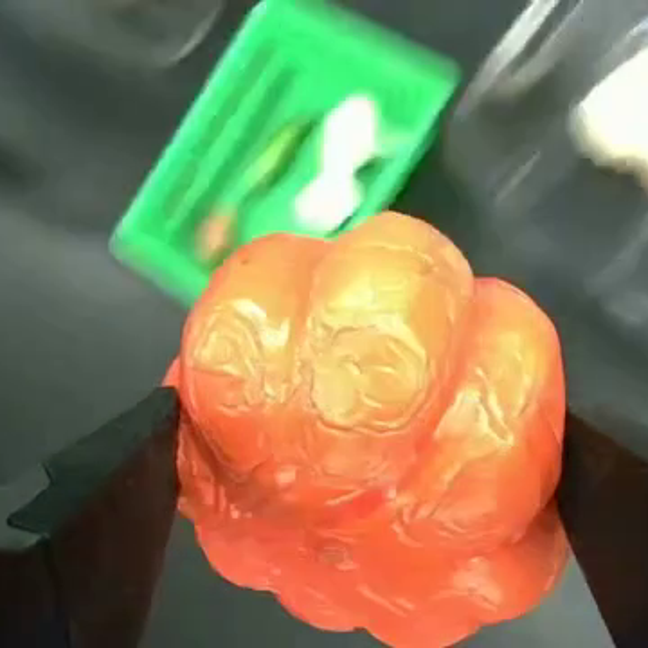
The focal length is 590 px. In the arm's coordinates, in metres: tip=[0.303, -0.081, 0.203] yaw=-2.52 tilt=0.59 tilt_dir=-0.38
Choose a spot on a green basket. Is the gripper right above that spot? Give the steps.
Green basket: pixel (310, 56)
Spot straight below the gripper: (376, 421)
Error right in the picture ≈ -0.083 m
Error up in the picture ≈ 0.196 m
Picture right, in the arm's axes = (cos(yaw), sin(yaw)) = (cos(-2.52), sin(-2.52)) = (-0.813, -0.582)
Picture up, in the arm's axes = (-sin(yaw), cos(yaw)) = (0.582, -0.813)
Move = error right × picture right + error up × picture up = -0.083 × (-0.813, -0.582) + 0.196 × (0.582, -0.813) = (0.182, -0.111) m
Goal = tip + move = (0.303, -0.081) + (0.182, -0.111) = (0.485, -0.192) m
Distance to move = √(0.182² + (-0.111)²) = 0.213 m
Lined up (within 0.02 m)? 0.213 ≥ 0.02, so no
